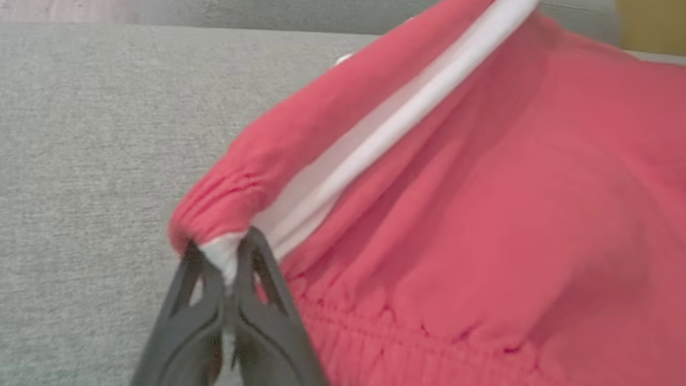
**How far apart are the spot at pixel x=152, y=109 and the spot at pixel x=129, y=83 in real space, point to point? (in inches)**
1.0 inches

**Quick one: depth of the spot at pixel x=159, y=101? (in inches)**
8.2 inches

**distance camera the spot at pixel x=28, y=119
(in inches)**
6.9 inches

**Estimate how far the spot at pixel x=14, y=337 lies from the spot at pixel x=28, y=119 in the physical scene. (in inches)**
3.9 inches

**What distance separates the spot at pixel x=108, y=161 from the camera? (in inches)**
6.7 inches

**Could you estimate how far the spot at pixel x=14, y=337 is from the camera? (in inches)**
4.5 inches

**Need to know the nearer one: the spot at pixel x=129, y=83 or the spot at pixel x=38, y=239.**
the spot at pixel x=38, y=239

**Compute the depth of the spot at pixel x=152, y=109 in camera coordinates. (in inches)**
7.9 inches

